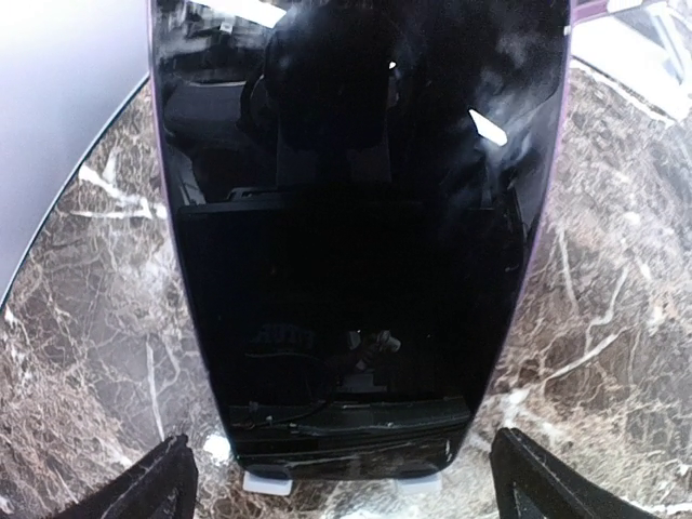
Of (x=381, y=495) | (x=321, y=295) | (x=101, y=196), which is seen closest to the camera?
(x=321, y=295)

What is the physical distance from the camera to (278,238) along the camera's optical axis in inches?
2.71

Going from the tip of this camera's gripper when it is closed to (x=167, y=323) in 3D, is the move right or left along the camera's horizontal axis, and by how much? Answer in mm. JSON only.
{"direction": "left", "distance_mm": 71}

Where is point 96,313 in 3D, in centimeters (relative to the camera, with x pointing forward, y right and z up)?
(13.8, -10.5, -2.3)

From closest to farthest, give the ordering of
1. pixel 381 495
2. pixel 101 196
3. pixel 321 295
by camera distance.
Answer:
pixel 321 295, pixel 381 495, pixel 101 196

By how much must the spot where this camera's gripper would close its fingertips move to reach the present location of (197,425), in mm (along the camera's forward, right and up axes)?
(37, -57, -11)

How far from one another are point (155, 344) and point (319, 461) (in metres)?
0.080

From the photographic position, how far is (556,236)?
147 mm

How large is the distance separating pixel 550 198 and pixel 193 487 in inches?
7.09

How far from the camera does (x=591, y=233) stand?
148 millimetres

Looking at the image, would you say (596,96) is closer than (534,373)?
No

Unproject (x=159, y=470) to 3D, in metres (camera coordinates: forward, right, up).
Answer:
(0.071, -0.042, -0.050)

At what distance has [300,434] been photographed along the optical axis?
9.7 centimetres

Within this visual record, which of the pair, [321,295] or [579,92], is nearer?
[321,295]

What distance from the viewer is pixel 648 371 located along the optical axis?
0.438 feet

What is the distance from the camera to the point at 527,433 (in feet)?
0.425

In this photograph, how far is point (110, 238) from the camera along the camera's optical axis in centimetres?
14.5

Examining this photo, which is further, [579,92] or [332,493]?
[579,92]

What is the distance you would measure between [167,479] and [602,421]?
0.174m

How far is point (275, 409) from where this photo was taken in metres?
0.092

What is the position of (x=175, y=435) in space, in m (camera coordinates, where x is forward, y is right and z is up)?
(0.128, -0.065, -0.070)

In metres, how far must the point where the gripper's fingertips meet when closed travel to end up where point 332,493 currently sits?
0.048

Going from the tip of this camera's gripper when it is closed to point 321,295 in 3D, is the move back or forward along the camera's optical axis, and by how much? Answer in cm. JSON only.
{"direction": "back", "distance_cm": 1.7}

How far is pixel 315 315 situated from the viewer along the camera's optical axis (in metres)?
0.077

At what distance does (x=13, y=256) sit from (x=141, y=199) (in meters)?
0.128

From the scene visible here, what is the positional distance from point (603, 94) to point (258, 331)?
22.7cm

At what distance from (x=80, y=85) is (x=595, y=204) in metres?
0.286
